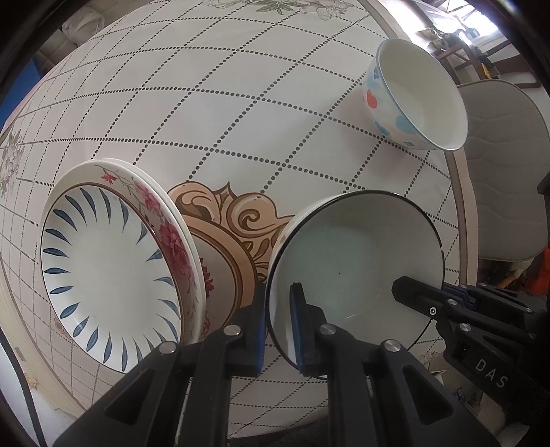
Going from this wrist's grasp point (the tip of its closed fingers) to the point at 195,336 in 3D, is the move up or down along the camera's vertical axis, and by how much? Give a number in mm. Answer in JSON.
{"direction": "down", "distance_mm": 44}

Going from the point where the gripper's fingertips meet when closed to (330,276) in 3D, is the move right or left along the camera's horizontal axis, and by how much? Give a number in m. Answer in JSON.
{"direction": "right", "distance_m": 0.039}

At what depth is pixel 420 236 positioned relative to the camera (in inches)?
4.35

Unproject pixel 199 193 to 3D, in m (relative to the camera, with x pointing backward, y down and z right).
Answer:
(-0.168, -0.034, -0.065)

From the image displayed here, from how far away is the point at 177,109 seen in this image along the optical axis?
6.04 inches

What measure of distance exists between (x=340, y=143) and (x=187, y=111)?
0.14 metres

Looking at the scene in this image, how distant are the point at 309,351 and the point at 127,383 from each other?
6.7 cm

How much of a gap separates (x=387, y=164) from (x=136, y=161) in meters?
0.24

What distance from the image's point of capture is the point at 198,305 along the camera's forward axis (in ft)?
0.45

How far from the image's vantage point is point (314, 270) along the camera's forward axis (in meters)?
0.14

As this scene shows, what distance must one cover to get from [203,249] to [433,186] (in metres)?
0.26

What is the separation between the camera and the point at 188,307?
138 millimetres

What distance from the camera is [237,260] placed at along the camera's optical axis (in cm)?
18.0

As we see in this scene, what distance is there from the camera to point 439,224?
0.660 feet

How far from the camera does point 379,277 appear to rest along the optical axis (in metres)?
0.14

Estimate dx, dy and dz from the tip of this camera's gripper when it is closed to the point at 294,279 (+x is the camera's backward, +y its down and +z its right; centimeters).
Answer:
(-1.1, -0.4, 1.2)

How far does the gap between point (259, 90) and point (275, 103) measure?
0.067 ft

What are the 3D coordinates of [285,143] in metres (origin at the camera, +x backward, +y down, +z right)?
(-0.170, -0.078, 0.008)

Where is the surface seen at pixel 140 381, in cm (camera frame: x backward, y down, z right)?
(-4.6, 4.9, -4.6)

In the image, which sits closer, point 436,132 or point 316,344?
point 316,344

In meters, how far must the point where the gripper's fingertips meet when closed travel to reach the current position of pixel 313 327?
0.05

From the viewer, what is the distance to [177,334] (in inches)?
5.63

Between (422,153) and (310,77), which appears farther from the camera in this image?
(422,153)

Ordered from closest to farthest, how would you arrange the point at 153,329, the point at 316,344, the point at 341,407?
the point at 341,407
the point at 316,344
the point at 153,329

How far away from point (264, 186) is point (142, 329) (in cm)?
17.6

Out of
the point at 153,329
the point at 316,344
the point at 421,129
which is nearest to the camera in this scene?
the point at 316,344
